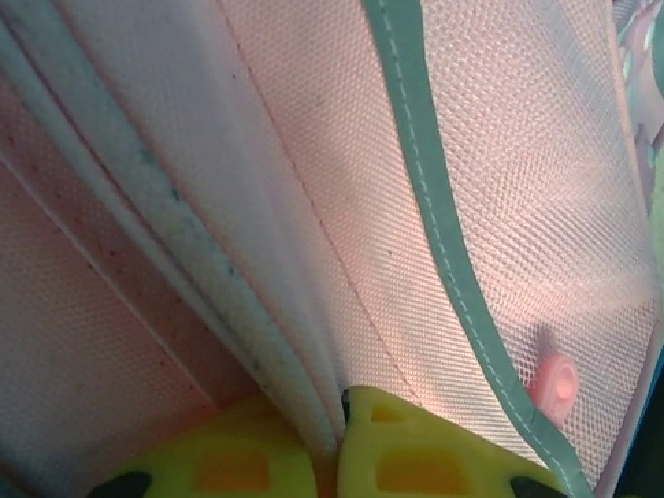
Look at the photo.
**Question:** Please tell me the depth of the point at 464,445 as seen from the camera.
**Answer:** 7.1 cm.

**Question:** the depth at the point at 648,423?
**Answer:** 72.0 cm.

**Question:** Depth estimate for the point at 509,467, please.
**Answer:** 6.6 cm.

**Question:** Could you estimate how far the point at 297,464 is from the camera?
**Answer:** 6.6 cm.

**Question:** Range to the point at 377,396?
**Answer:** 8.6 cm.

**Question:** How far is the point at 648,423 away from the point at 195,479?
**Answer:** 81.4 cm.

